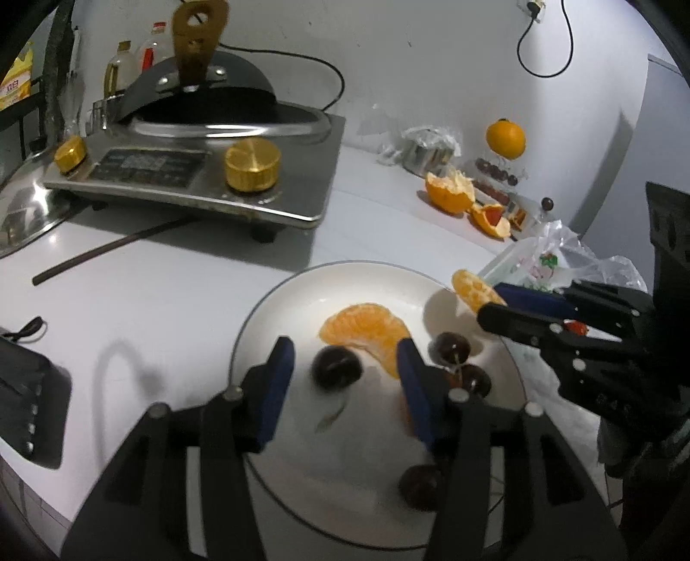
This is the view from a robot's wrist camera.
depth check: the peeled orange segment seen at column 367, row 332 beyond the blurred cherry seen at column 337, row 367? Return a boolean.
true
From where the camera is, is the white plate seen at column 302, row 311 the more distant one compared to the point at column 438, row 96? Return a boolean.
false
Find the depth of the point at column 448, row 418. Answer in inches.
approx. 2.8 in
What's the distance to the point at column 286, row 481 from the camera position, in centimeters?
approx. 8.5 cm
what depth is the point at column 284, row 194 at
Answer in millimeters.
approx. 171 mm
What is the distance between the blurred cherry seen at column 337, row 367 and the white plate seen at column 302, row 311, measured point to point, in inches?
approx. 1.9 in
